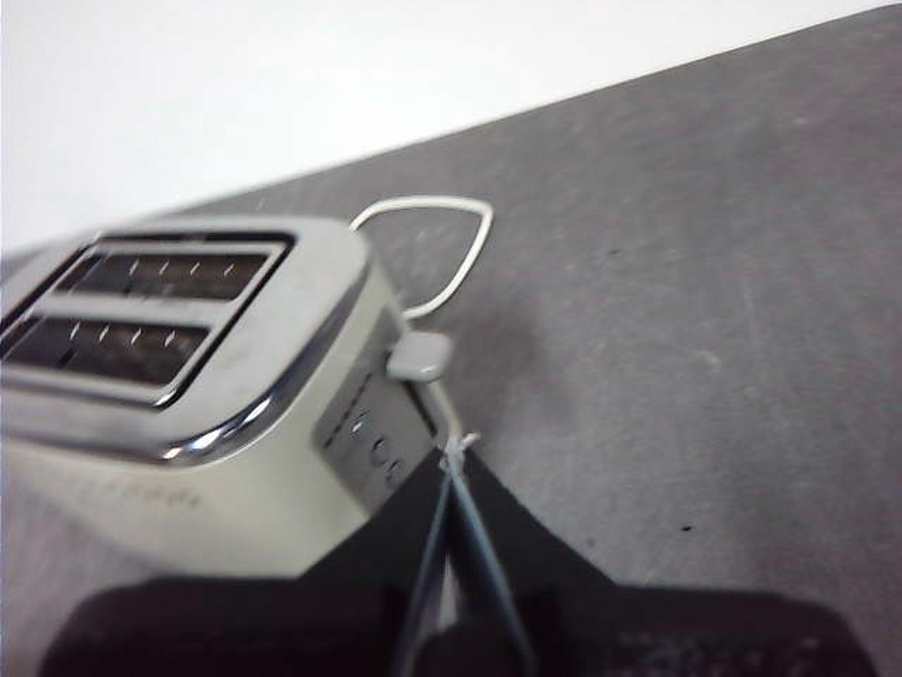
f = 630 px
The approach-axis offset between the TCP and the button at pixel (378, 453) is 15.5cm.
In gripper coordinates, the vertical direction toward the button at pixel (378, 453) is down.
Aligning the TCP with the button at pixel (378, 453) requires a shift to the left.
